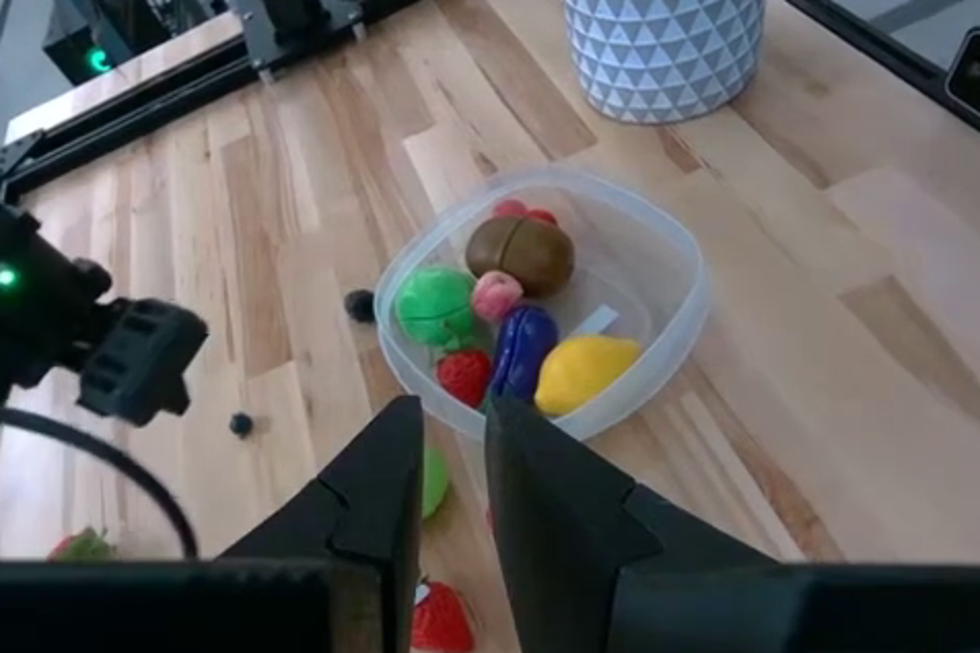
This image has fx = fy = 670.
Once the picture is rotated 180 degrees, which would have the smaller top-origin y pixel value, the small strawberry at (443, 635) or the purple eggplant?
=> The small strawberry.
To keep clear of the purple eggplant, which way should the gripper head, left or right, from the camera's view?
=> Left.
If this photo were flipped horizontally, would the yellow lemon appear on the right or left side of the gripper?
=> Left.
